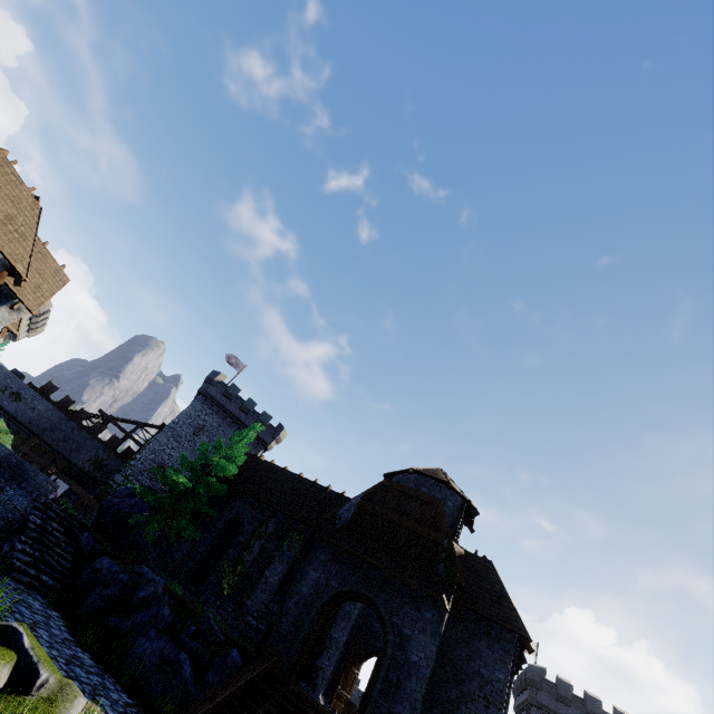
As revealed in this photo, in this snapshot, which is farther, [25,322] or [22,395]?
[25,322]

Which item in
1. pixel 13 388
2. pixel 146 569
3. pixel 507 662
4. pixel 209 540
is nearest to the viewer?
pixel 146 569

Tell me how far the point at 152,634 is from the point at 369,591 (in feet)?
26.5

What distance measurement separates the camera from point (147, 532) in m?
18.6

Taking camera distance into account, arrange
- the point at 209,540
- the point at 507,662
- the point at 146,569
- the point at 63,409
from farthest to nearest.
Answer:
1. the point at 63,409
2. the point at 209,540
3. the point at 507,662
4. the point at 146,569

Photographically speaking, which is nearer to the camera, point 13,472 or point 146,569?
point 146,569

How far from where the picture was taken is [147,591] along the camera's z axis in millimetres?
12586

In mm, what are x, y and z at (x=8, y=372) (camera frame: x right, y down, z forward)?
(-33142, 1432, 33938)

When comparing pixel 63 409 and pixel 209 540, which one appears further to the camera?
pixel 63 409

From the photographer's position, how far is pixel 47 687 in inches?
238

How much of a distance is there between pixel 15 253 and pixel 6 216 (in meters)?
1.66

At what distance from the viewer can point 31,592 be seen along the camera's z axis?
11.4m

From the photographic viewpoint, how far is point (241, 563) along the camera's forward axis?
19422 mm

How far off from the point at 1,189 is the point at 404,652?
26201 millimetres

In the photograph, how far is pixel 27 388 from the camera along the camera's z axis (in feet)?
113

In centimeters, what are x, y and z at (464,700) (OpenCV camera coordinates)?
(438, 1395, 1452)

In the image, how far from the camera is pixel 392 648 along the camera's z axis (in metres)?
13.5

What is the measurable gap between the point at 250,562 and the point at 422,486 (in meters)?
10.6

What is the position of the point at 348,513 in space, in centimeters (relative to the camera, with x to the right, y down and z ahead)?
(-42, 786, 1789)

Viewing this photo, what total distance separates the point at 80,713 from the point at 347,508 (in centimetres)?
1230

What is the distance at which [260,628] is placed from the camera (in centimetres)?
1712

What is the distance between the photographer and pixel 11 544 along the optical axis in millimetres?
12398

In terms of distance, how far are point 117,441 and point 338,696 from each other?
3176 centimetres
